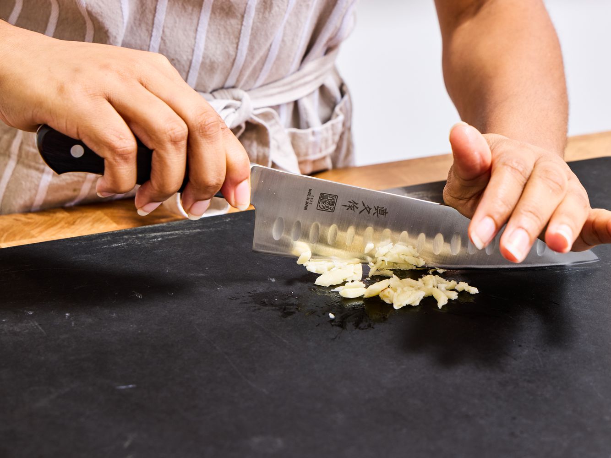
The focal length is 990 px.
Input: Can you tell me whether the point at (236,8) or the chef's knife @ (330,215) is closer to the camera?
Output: The chef's knife @ (330,215).
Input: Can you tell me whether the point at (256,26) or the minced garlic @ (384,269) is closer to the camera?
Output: The minced garlic @ (384,269).
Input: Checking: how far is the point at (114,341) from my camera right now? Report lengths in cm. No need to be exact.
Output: Roughly 48 cm.
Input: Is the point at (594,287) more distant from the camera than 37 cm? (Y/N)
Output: Y.
